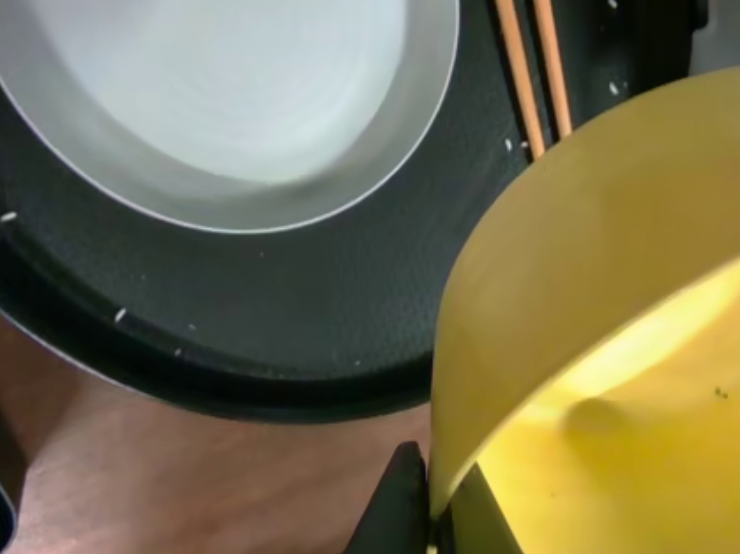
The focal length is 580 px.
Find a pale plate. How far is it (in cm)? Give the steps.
Location: (226, 73)
Edges: (6, 91), (444, 91)
Size in the image = 444 - 6 = 438 px
Actual size: about 17.5 cm
Depth = focal length * actual size / size in the image = 580 * 17.5 / 438 = 23.2 cm
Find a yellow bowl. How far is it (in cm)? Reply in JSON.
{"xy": [719, 339], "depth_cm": 14.0}
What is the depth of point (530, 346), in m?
0.069
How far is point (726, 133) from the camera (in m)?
0.073
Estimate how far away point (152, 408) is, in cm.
29.0
